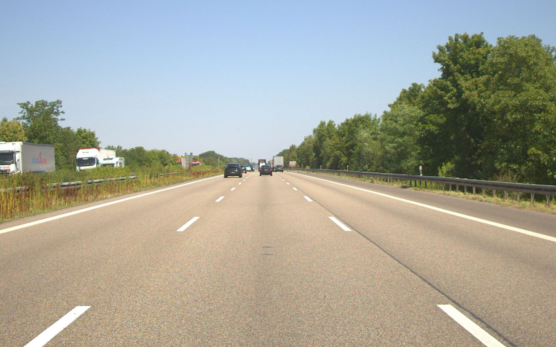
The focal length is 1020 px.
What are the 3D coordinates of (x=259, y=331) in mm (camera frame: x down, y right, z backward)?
(1443, -168, -9345)

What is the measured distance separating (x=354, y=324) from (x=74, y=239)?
11.3m

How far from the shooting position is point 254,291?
12.0m

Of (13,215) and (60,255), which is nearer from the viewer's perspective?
(60,255)

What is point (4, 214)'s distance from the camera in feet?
87.9

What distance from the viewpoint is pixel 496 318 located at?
9947 millimetres

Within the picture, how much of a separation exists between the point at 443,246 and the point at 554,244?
220 centimetres

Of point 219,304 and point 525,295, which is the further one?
point 525,295

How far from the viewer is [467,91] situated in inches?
2316

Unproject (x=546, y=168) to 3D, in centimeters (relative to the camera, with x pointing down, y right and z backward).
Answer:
(-24, 1214, -4607)

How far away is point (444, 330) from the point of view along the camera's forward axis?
30.4ft

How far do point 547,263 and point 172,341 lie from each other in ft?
28.0

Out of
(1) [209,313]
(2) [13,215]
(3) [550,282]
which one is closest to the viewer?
(1) [209,313]

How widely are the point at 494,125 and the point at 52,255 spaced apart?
1783 inches

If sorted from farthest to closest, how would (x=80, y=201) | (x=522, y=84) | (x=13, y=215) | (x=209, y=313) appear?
(x=522, y=84), (x=80, y=201), (x=13, y=215), (x=209, y=313)

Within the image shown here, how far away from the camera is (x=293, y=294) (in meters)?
11.8

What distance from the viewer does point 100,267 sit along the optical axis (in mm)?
14764

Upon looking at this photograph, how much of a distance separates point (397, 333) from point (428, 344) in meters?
0.69

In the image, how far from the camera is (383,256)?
654 inches

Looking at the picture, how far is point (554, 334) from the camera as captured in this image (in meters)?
9.13

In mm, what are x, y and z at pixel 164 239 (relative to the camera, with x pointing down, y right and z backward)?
(1301, -2242, -20128)

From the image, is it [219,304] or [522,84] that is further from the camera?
[522,84]

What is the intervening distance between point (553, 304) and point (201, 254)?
23.6 feet
